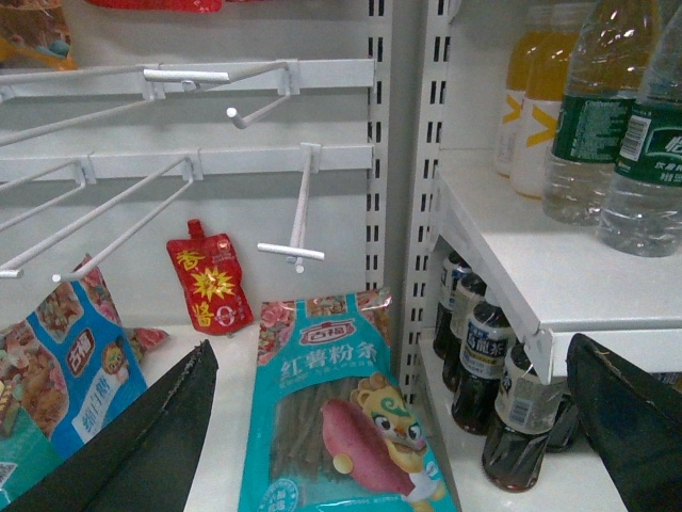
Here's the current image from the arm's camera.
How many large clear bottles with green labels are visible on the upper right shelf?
There are two large clear bottles with green labels.
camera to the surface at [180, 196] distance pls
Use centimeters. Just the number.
56.3
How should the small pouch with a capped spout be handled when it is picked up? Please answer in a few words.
Grip it gently without squeezing.
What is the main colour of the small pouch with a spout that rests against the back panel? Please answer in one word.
Red
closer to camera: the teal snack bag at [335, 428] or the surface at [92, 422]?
surface at [92, 422]
